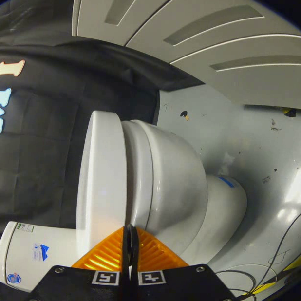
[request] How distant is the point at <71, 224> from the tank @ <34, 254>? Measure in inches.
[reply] 30.2 in
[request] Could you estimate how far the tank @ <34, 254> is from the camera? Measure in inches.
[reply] 10.1 in
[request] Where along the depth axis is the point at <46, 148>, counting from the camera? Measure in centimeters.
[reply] 83.7 cm
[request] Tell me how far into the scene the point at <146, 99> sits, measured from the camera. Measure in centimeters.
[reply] 104.1 cm
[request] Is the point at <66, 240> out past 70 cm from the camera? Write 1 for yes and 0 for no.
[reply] 0
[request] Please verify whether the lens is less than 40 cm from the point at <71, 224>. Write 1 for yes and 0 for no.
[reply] 0
